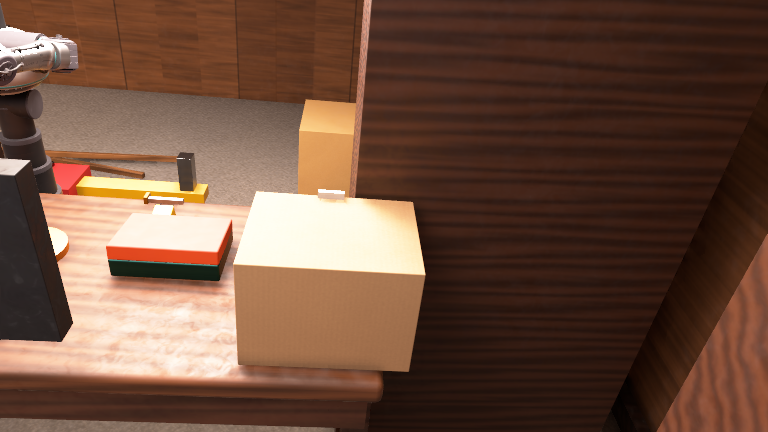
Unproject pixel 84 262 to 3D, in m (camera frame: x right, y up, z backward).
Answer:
(-0.743, -0.115, -1.394)

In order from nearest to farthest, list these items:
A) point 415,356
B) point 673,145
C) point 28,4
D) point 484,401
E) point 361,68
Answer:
point 673,145 < point 361,68 < point 415,356 < point 484,401 < point 28,4

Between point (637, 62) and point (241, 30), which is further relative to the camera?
point (241, 30)

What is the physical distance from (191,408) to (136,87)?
144.35 inches

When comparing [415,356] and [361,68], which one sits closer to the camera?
[361,68]

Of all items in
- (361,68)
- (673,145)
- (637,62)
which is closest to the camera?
(637,62)

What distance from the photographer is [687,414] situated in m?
0.702

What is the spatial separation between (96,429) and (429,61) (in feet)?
5.248

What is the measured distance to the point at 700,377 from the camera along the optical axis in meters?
0.682

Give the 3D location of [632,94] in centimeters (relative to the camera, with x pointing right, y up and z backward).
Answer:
(52.8, 25.8, -119.3)

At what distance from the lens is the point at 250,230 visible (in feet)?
3.723

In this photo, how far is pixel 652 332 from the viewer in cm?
199.8

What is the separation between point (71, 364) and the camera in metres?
1.127

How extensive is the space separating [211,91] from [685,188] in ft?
12.125

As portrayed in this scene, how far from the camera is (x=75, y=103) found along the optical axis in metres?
3.956

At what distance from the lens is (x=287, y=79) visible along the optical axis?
4.259 m

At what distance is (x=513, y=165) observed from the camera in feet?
4.178

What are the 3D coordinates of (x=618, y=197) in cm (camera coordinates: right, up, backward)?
(55.6, 4.4, -133.1)

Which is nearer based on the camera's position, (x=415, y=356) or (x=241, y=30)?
(x=415, y=356)

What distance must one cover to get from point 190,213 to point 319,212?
1.902ft

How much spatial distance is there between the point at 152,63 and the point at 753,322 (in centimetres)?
431.3

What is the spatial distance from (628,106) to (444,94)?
1.314ft

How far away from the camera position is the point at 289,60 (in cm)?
418.2
